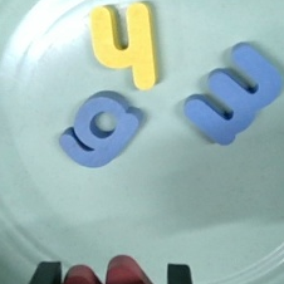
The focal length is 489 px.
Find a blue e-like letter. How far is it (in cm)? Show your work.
Pixel: (234, 92)
Edge pixels: (202, 131), (267, 59)
Size in pixels = sqrt((267 - 202)^2 + (131 - 59)^2) = 97 px
True size ≈ 3.7 cm
Distance = focal length * true size / size in pixels = 489 * 3.7 / 97 = 18.7 cm
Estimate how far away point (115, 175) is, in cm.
21.4
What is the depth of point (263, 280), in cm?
21.4
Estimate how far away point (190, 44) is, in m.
0.192
